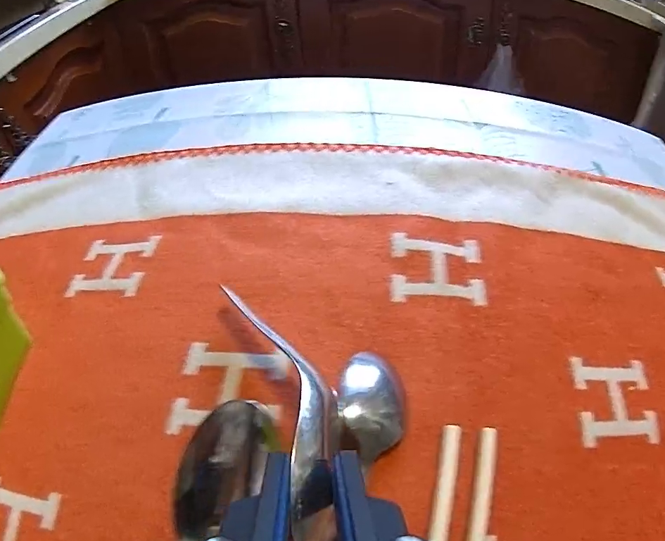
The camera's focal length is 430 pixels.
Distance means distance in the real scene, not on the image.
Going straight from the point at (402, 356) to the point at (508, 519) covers 8.0 centimeters.
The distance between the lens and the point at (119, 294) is 20.6 centimeters.
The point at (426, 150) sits 28.4 centimeters from the camera.
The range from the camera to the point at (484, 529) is 12.5 centimeters.
